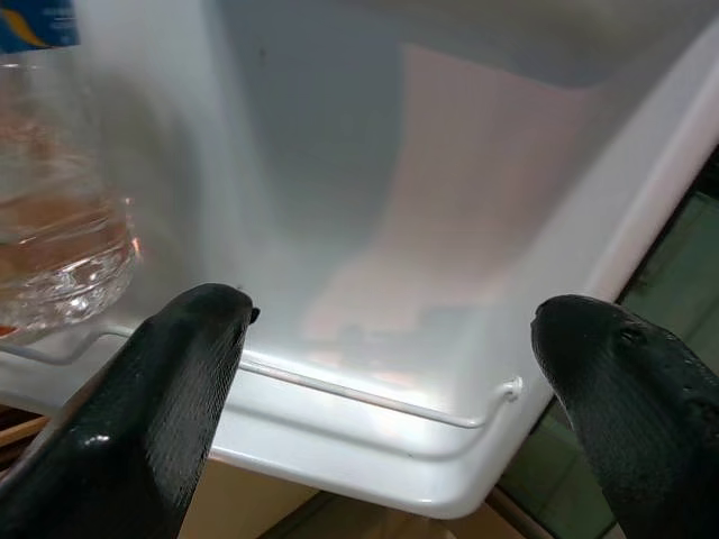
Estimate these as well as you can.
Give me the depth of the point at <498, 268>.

20.7 centimetres.

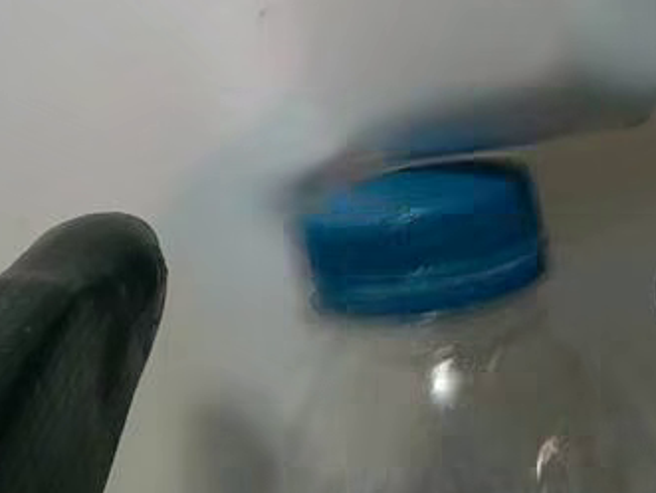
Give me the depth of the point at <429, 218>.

8.3 centimetres.

